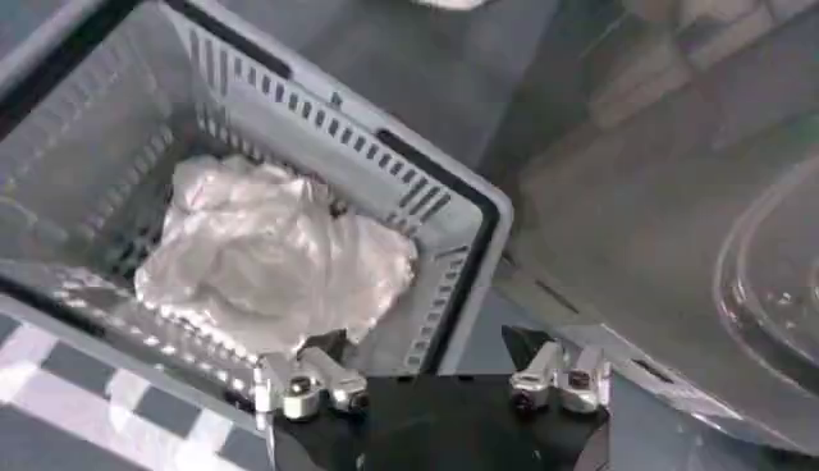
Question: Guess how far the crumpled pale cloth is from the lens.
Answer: 0.471 meters

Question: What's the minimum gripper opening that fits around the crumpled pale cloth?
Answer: 0.271 meters

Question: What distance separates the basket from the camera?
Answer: 0.462 meters

